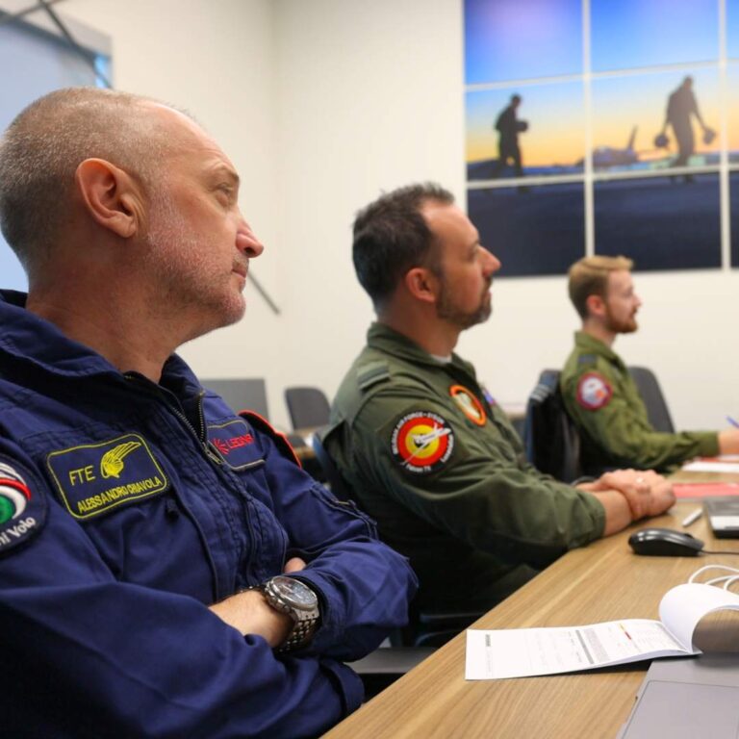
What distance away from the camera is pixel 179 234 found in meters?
1.10

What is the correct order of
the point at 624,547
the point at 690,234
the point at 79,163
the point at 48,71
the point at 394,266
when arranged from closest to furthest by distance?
1. the point at 79,163
2. the point at 624,547
3. the point at 394,266
4. the point at 48,71
5. the point at 690,234

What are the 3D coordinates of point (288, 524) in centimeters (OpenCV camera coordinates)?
(-12, 22, 125)

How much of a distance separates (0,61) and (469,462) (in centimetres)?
292

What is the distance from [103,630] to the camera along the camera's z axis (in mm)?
792

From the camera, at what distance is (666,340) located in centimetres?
515

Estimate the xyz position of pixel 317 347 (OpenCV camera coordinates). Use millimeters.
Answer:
(-346, -143, 5793)

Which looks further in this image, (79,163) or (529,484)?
(529,484)

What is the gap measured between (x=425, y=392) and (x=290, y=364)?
4.15 m

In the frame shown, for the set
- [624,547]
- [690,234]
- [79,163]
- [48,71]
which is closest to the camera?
[79,163]

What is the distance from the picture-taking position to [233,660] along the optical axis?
0.86 meters

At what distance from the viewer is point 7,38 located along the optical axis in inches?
143

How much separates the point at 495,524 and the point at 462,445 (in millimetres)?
156

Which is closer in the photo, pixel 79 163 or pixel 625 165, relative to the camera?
pixel 79 163

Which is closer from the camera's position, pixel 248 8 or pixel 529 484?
pixel 529 484

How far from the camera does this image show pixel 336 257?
5.78 m

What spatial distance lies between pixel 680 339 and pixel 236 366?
2615 mm

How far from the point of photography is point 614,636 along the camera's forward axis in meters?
0.98

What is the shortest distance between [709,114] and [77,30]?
3466 mm

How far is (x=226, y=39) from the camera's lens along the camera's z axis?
206 inches

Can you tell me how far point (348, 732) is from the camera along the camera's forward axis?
749mm

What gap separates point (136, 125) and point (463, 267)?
1.08m

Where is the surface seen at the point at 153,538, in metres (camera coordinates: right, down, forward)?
(-0.24, 0.18, 0.96)
